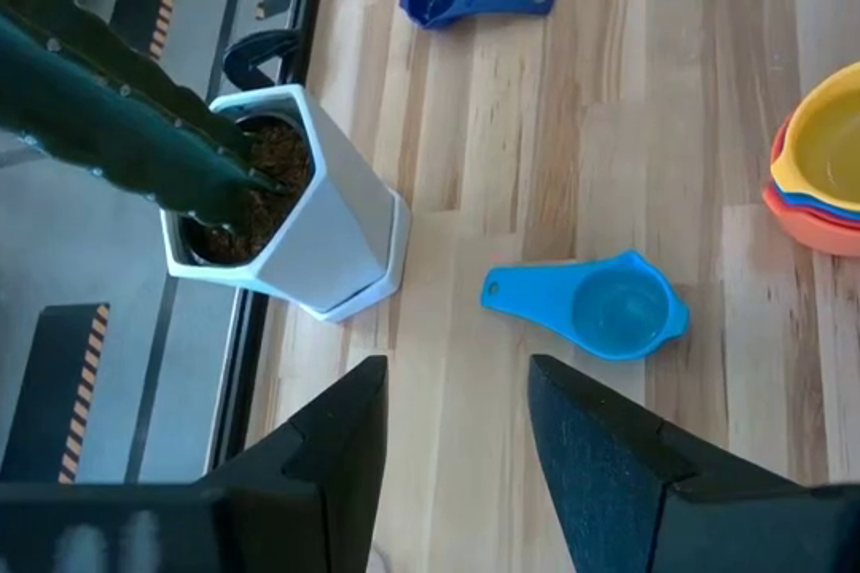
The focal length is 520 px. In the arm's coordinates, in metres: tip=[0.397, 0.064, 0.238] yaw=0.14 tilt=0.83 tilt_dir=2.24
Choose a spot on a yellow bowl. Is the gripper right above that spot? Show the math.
Yellow bowl: pixel (851, 159)
Going straight down, the gripper lands at: (631, 442)
Gap right in the picture ≈ 0.131 m
Gap up in the picture ≈ 0.132 m
Picture right, in the arm's axes = (cos(yaw), sin(yaw)) = (cos(0.14), sin(0.14)) = (0.990, 0.140)
Picture up, in the arm's axes = (-sin(yaw), cos(yaw)) = (-0.140, 0.990)
Move = gap right × picture right + gap up × picture up = 0.131 × (0.990, 0.140) + 0.132 × (-0.140, 0.990) = (0.111, 0.149) m
Goal = tip + move = (0.397, 0.064) + (0.111, 0.149) = (0.508, 0.213) m
Length of the move = √(0.111² + 0.149²) = 0.186 m
Lined up (within 0.02 m)? 0.186 ≥ 0.02, so no
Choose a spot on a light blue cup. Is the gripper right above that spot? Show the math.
Light blue cup: pixel (607, 301)
Going straight down, the gripper lands at: (631, 442)
Gap right in the picture ≈ -0.001 m
Gap up in the picture ≈ 0.085 m
Picture right, in the arm's axes = (cos(yaw), sin(yaw)) = (cos(0.14), sin(0.14)) = (0.990, 0.140)
Picture up, in the arm's axes = (-sin(yaw), cos(yaw)) = (-0.140, 0.990)
Move = gap right × picture right + gap up × picture up = -0.001 × (0.990, 0.140) + 0.085 × (-0.140, 0.990) = (-0.013, 0.084) m
Goal = tip + move = (0.397, 0.064) + (-0.013, 0.084) = (0.384, 0.148) m
Length of the move = √((-0.013)² + 0.084²) = 0.085 m
Lined up (within 0.02 m)? 0.085 ≥ 0.02, so no
